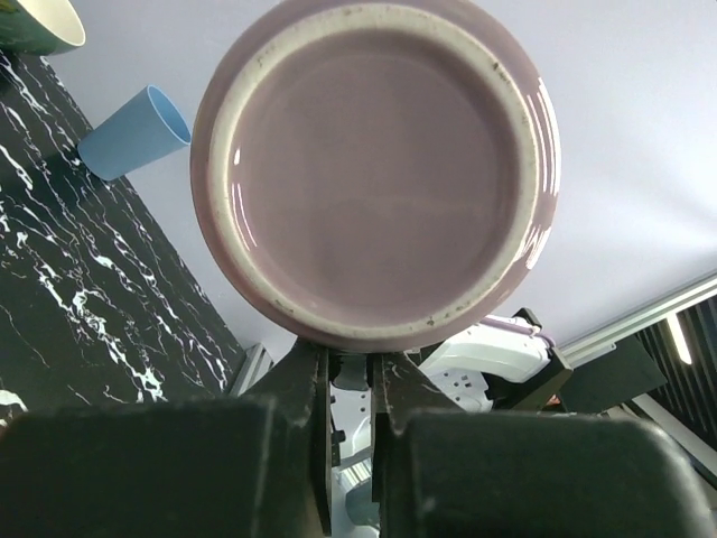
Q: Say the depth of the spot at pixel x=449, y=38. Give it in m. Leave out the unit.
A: 0.083
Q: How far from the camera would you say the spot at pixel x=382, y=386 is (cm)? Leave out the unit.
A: 9.0
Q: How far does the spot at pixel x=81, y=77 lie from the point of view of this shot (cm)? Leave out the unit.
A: 67.6
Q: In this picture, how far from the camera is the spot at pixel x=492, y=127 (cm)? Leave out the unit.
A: 8.9
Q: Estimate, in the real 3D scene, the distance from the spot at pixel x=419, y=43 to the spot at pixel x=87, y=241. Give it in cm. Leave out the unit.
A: 53.5
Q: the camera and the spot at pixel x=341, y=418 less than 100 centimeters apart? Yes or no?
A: Yes
